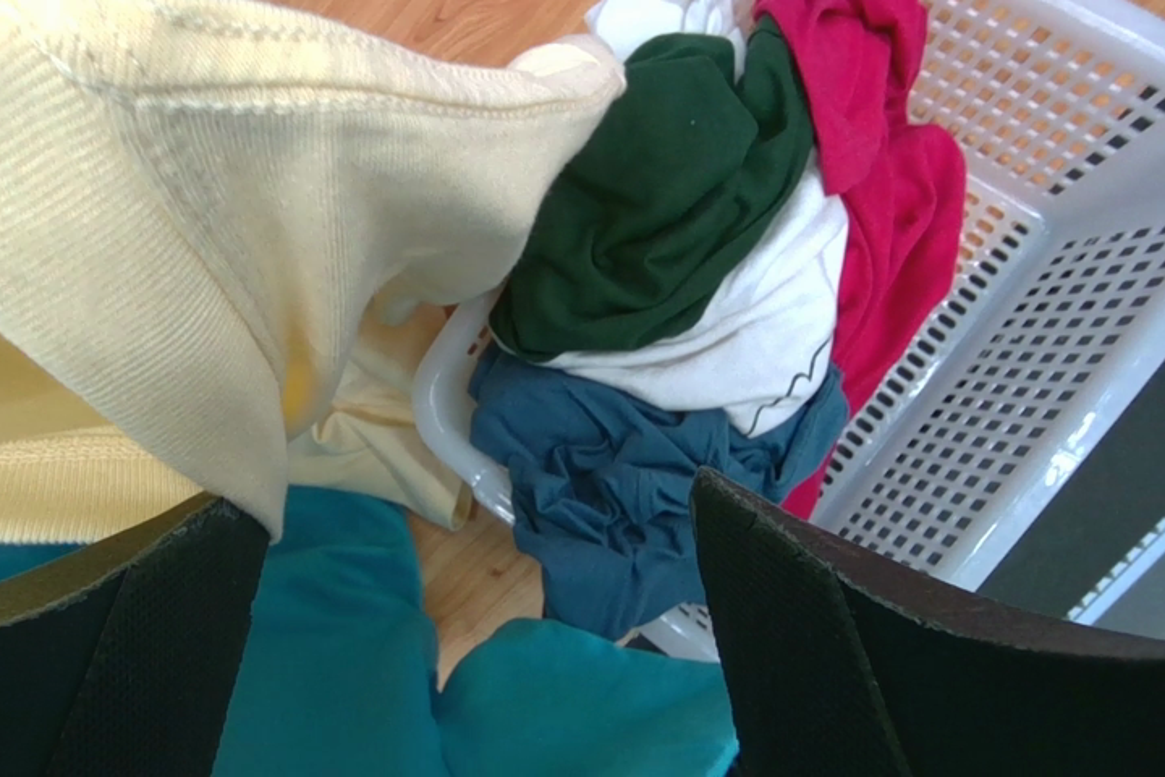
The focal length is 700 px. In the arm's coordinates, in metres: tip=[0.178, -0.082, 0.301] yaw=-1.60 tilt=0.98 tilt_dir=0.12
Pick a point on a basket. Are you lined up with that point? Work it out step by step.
Basket: pixel (1034, 355)
Going straight down, the gripper lands at: (572, 468)
Offset right in the image ≈ 0.225 m
Offset up in the image ≈ 0.059 m
Image right, in the arm's axes = (cos(yaw), sin(yaw)) = (cos(-1.60), sin(-1.60)) = (-0.029, -1.000)
Image up, in the arm's axes = (-sin(yaw), cos(yaw)) = (1.000, -0.029)
Move = offset right × image right + offset up × image up = 0.225 × (-0.029, -1.000) + 0.059 × (1.000, -0.029) = (0.052, -0.227) m
Target = tip + move = (0.178, -0.082) + (0.052, -0.227) = (0.230, -0.309) m
Distance to move = √(0.052² + (-0.227)²) = 0.233 m
Lined up (within 0.02 m)? 0.233 ≥ 0.02, so no
